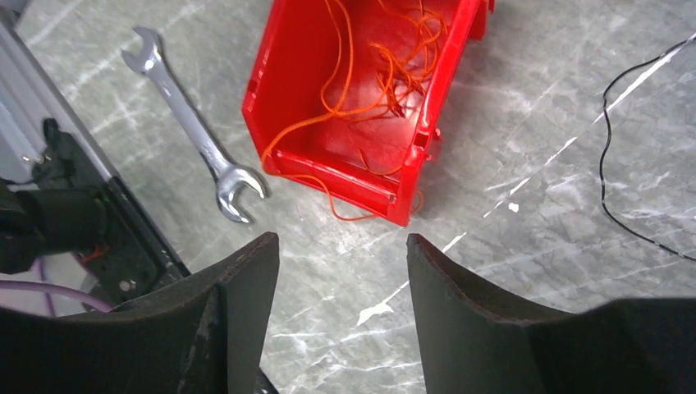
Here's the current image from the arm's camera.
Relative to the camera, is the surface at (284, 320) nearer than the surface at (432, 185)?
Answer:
No.
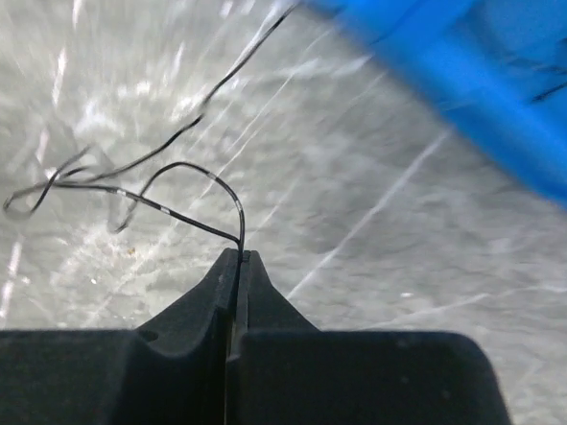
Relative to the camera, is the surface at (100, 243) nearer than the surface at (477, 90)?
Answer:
No.
